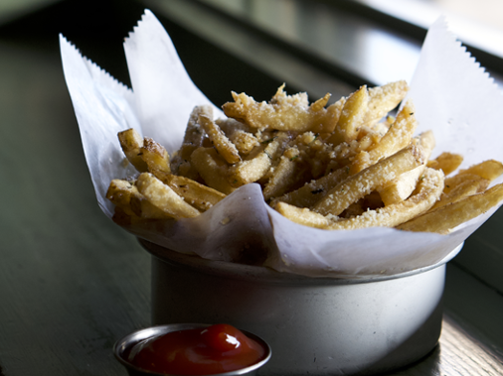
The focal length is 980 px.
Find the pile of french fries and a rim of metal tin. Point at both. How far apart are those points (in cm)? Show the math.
Pile of french fries: pixel (309, 165), depth: about 40.0 cm
Rim of metal tin: pixel (268, 271), depth: about 37.2 cm
Offset in the image plane: about 4.5 cm
Depth offset = 40.0 - 37.2 = 2.8 cm
Distance = sqrt(offset in the image plane^2 + depth offset^2) = sqrt(4.5^2 + 2.8^2) = 5.3 cm
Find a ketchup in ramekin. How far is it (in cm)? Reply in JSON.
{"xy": [198, 351], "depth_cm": 35.9}
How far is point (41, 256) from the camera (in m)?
0.54
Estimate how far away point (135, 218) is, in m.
0.39
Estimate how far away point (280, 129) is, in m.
0.40
